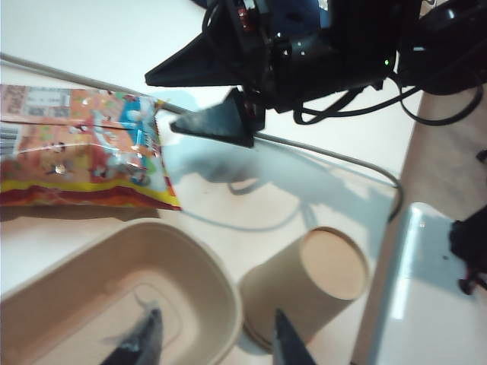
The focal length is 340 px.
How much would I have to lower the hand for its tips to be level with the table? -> 18.7 centimeters.
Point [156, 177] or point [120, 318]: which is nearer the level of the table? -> Point [120, 318].
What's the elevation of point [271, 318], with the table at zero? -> 3.7 centimeters.
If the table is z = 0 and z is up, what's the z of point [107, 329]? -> 0.0 centimeters.
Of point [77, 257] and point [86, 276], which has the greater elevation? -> Point [77, 257].
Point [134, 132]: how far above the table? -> 6.0 centimeters.
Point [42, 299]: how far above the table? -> 3.6 centimeters.
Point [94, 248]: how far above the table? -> 5.1 centimeters.
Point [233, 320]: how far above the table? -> 4.5 centimeters.
